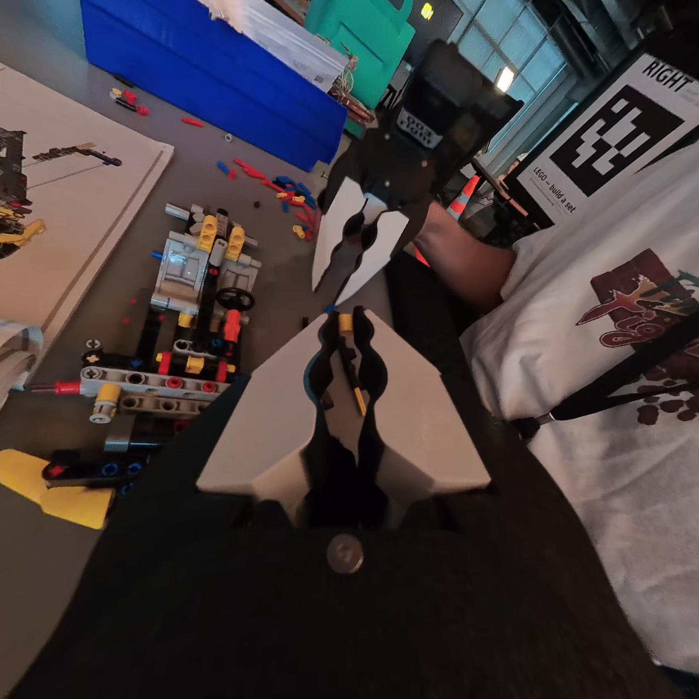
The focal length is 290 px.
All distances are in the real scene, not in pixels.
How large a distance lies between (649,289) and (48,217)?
1.488ft

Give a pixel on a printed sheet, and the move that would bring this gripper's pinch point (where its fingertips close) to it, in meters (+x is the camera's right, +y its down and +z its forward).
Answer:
[56, 181], offset (-0.203, -0.102, 0.051)

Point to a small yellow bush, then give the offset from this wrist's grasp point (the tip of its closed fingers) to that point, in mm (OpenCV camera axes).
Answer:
(345, 323), offset (-2, 2, -15)

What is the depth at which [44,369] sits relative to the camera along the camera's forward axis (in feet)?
0.471

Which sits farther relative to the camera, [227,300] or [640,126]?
[640,126]

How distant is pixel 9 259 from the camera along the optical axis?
6.19 inches

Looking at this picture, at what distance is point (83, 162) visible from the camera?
0.225 m

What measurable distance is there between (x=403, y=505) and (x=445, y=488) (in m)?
0.013

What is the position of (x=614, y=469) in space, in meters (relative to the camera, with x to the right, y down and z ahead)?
(0.208, 0.094, 0.230)

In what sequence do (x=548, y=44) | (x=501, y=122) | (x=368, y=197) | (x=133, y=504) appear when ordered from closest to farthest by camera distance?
(x=133, y=504)
(x=368, y=197)
(x=501, y=122)
(x=548, y=44)

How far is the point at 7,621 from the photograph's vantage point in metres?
0.100

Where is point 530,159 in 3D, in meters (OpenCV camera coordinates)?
(0.431, -0.454, 0.700)

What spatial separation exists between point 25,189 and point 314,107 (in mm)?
330

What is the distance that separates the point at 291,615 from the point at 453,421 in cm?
5.6

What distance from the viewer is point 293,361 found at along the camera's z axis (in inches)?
4.00

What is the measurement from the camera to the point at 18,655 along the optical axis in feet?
0.320

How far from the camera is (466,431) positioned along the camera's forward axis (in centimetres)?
7.7

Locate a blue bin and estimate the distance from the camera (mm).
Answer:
(208, 83), 339 mm

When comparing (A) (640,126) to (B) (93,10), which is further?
(A) (640,126)

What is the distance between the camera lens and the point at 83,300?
0.172 meters
